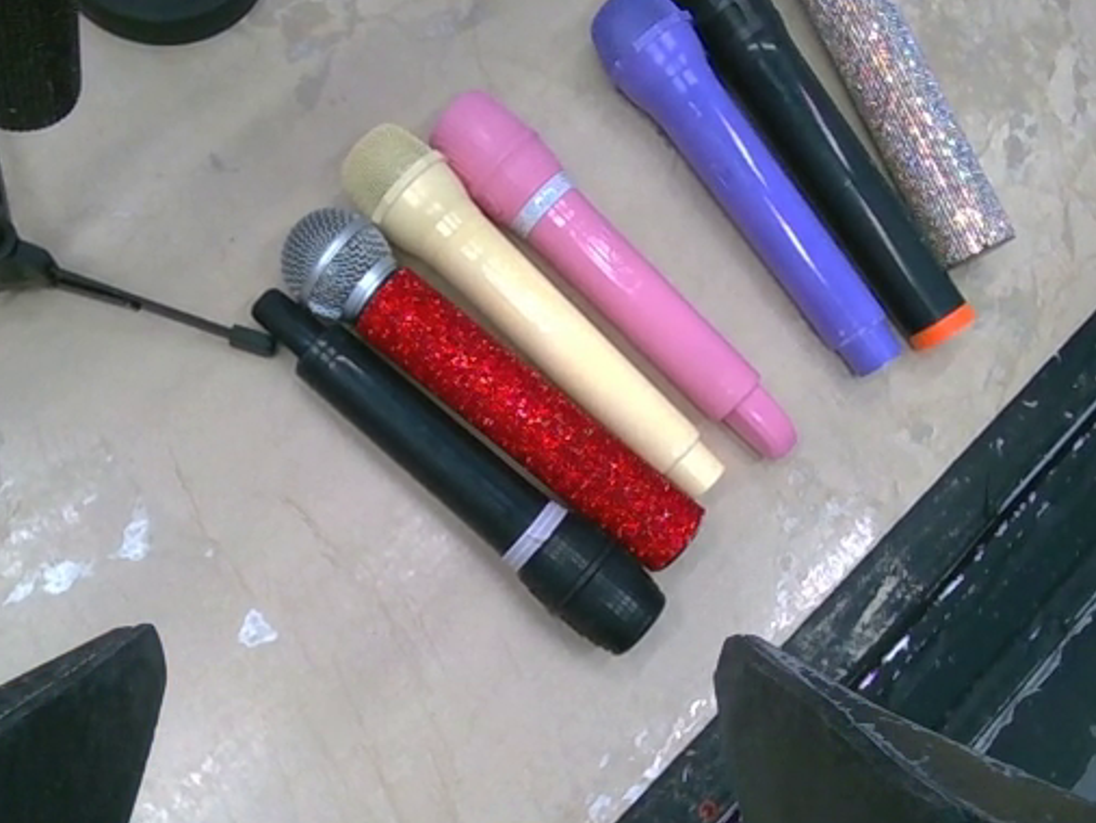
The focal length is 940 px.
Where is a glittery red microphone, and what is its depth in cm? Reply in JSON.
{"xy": [341, 273], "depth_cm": 41.9}
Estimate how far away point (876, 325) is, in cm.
47.1
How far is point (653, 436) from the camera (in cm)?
44.3
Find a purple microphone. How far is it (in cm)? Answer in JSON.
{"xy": [646, 42], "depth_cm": 46.2}
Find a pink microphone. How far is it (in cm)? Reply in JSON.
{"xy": [514, 176], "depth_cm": 44.7}
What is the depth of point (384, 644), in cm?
43.7
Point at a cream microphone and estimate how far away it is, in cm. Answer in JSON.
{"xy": [406, 189], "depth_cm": 43.2}
